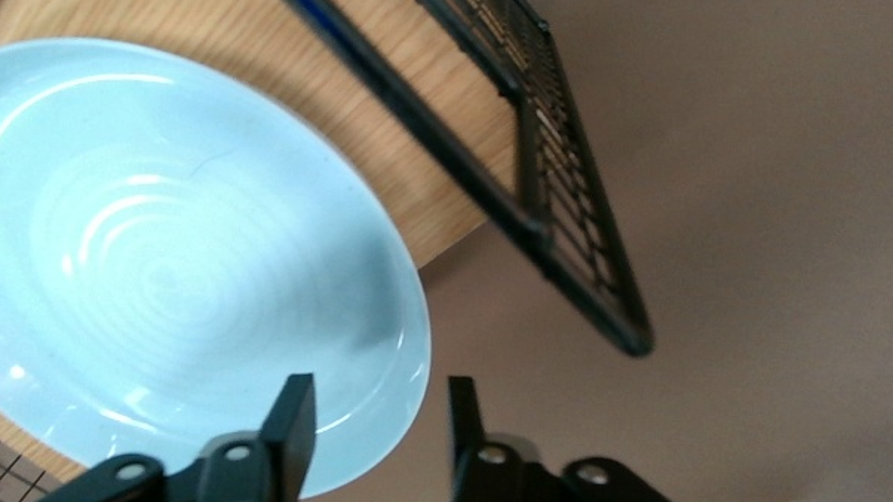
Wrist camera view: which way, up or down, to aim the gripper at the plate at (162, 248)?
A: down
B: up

B

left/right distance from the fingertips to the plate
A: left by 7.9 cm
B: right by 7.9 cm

A

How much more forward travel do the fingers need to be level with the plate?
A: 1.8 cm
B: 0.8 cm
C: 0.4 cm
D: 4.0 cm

D

